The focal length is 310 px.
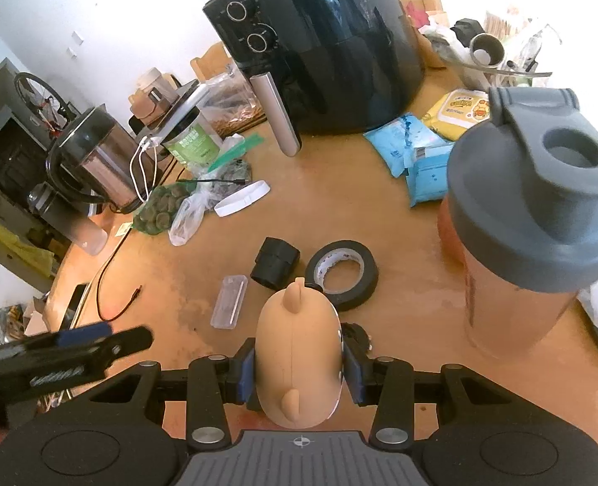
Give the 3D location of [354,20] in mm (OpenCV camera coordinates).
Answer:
(69, -286, 323)

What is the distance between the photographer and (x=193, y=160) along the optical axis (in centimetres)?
56.8

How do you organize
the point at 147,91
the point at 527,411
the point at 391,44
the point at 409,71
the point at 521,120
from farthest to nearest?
the point at 147,91, the point at 409,71, the point at 391,44, the point at 521,120, the point at 527,411

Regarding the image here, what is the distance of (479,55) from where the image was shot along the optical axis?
0.218m

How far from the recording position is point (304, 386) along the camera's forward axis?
107mm

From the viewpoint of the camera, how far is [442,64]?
465mm

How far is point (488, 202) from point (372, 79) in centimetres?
35.4

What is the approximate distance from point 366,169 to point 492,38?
9.36 inches

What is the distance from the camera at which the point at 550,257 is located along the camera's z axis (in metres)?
0.081

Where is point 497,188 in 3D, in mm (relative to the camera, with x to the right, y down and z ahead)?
(73, -22, 98)

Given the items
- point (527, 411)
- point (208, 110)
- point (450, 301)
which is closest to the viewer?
point (527, 411)

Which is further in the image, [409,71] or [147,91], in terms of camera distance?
[147,91]

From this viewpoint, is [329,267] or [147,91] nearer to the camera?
[329,267]

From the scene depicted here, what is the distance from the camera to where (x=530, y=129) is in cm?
7.7

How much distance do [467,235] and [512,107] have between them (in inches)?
2.18

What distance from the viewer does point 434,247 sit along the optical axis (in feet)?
0.959

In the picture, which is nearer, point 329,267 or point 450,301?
point 450,301

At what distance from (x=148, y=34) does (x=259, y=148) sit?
924mm

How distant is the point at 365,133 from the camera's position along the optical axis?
1.442ft

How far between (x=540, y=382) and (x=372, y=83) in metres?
0.401

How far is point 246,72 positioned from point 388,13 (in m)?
0.231

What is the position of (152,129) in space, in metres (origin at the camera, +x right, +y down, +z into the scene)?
(-0.255, -0.204, 0.483)

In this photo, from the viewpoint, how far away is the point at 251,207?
1.508 feet
